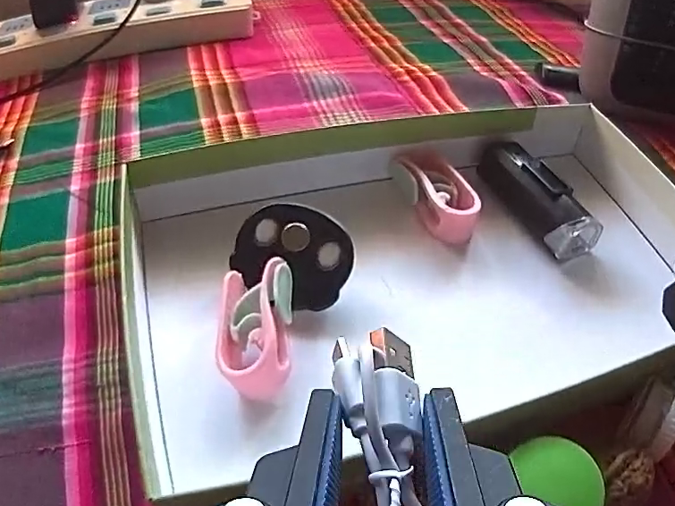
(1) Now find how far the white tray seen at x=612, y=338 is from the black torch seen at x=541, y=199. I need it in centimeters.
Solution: About 7.0 centimeters.
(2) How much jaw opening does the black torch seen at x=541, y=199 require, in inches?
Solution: About 1.1 inches.
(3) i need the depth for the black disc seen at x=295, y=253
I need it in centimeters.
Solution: About 20.7 centimeters.
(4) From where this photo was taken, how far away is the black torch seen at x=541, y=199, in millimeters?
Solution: About 240 millimeters.
